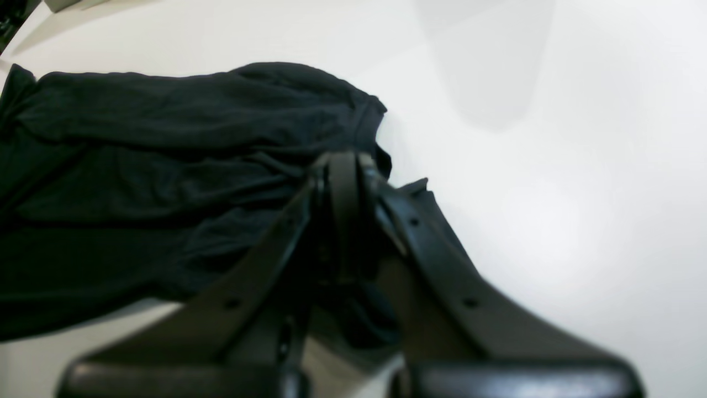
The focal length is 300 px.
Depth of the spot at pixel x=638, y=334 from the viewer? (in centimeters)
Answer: ~17.8cm.
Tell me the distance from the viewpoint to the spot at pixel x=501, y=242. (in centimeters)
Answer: ~21.9cm.
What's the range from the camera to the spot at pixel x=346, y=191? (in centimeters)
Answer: ~10.4cm.
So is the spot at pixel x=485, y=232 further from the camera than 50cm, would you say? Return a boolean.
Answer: False
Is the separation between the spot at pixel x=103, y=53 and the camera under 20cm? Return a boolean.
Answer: False
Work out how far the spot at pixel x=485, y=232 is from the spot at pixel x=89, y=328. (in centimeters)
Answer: ~29.8cm.
